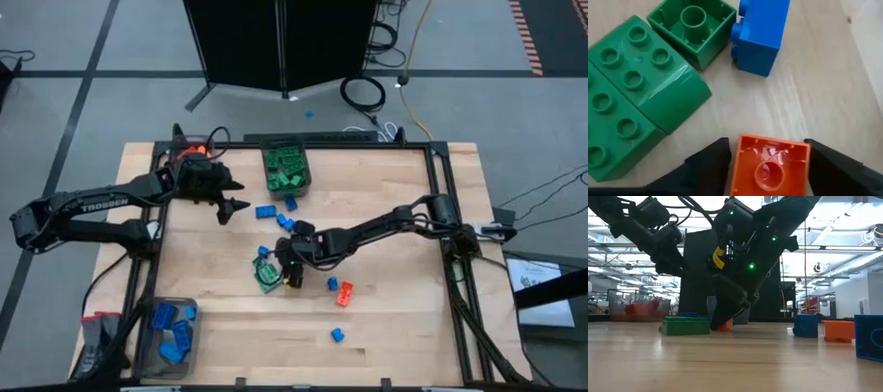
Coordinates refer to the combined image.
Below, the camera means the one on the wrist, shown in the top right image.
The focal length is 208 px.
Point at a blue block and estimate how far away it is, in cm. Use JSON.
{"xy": [761, 31], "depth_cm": 9.0}
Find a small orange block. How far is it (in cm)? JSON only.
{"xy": [769, 176], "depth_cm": 8.6}
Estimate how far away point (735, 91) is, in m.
0.115
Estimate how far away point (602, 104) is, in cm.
8.8
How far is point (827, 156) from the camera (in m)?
0.081
